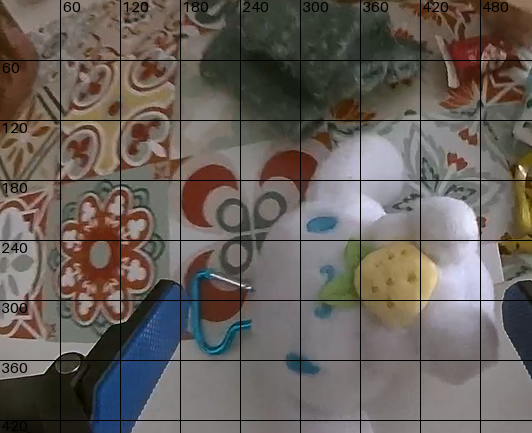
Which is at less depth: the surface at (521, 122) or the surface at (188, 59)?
The surface at (521, 122), I think.

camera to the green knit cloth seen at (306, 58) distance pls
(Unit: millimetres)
Approximately 180 mm.

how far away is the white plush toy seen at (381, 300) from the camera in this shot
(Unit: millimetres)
About 112 mm.

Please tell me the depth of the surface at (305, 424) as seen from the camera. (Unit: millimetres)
It's 132 mm away.

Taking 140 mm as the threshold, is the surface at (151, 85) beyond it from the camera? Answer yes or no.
Yes

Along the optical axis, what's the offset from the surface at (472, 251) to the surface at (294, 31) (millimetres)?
by 76 mm

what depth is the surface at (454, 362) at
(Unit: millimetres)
It's about 97 mm away.

